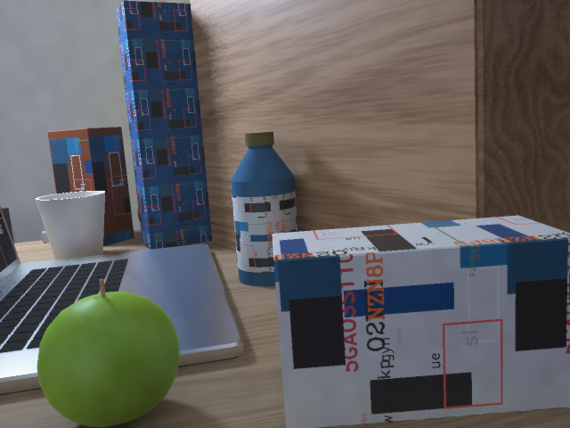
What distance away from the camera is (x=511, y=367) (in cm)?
28.2

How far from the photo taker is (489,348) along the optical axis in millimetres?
280

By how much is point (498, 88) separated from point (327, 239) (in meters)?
0.18

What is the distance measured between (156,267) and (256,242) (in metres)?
0.14

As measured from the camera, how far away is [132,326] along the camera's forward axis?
28.3 centimetres

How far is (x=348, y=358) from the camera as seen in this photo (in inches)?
10.93

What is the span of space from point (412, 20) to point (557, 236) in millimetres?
214

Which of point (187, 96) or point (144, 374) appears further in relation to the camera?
point (187, 96)

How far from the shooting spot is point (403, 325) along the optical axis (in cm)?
27.6

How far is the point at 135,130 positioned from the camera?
0.74 metres

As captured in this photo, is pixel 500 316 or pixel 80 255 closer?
pixel 500 316

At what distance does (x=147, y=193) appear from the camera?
0.74 meters

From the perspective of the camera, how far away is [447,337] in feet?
0.91

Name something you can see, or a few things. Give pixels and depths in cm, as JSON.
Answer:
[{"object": "cup", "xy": [74, 223], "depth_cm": 69.9}, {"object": "bottle", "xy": [261, 208], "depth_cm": 53.1}, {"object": "box", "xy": [95, 171], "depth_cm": 78.9}]

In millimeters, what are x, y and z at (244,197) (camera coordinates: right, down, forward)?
(-41, -17, 535)

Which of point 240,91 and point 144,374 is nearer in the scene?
point 144,374

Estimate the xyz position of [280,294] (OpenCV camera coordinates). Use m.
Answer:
(-0.003, 0.041, 0.271)

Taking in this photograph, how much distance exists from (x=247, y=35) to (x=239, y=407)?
17.22 inches
